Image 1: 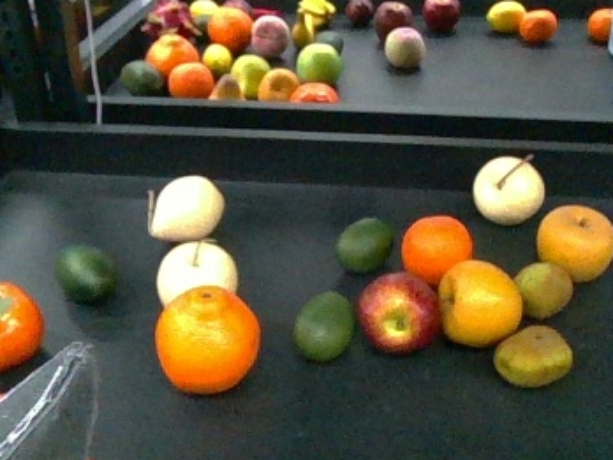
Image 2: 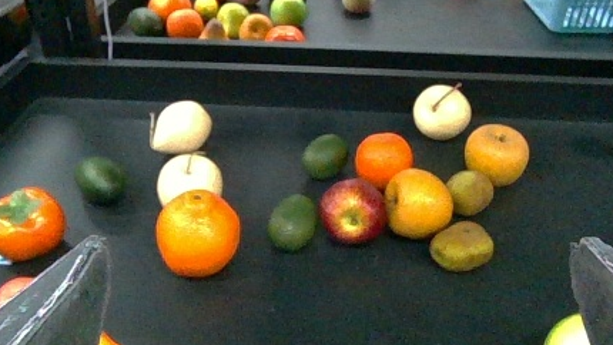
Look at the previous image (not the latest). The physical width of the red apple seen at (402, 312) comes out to 8.1 cm.
